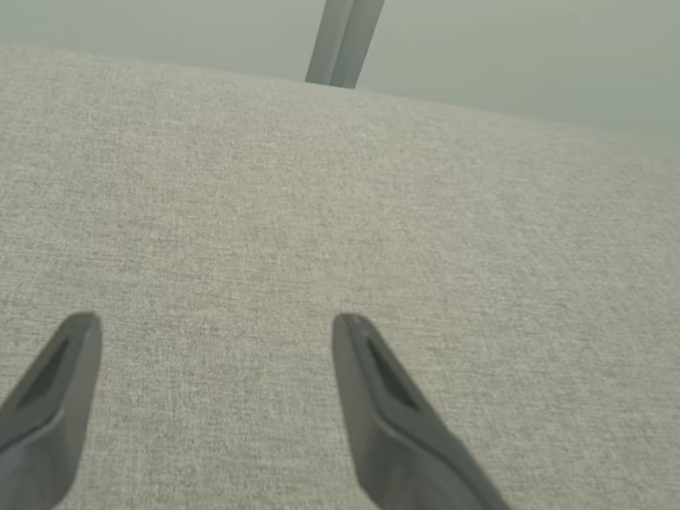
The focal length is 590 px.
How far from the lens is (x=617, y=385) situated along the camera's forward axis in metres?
0.24

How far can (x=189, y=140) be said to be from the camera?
0.926 ft

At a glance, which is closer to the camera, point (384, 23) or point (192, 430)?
point (192, 430)

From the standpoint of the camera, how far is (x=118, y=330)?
18.0 cm

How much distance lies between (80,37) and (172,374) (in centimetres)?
53.6

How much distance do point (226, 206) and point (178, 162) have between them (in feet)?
0.12

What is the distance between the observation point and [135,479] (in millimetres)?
146

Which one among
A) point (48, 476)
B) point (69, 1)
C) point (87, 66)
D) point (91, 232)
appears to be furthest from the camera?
point (69, 1)

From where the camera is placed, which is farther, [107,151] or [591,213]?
[591,213]

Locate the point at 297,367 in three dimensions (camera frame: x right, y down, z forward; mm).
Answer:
(-14, 37, 194)

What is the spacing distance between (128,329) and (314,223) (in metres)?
0.10

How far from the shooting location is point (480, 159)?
354 mm

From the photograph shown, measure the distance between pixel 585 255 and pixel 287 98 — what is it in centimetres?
17.5

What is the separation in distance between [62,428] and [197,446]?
8.9cm

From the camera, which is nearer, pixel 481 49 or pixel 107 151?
pixel 107 151

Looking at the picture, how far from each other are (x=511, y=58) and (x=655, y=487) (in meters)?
0.63

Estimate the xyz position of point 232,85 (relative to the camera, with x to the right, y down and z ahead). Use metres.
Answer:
(-0.062, -0.100, 0.345)

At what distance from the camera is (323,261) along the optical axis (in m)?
0.24

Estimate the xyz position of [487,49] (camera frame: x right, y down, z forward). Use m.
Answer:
(0.161, -0.232, 0.734)

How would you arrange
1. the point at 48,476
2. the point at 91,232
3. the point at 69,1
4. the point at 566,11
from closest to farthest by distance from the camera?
1. the point at 48,476
2. the point at 91,232
3. the point at 69,1
4. the point at 566,11

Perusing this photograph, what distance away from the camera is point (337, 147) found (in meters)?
0.32

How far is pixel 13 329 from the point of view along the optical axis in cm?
16.6

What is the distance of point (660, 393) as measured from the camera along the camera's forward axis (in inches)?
9.50
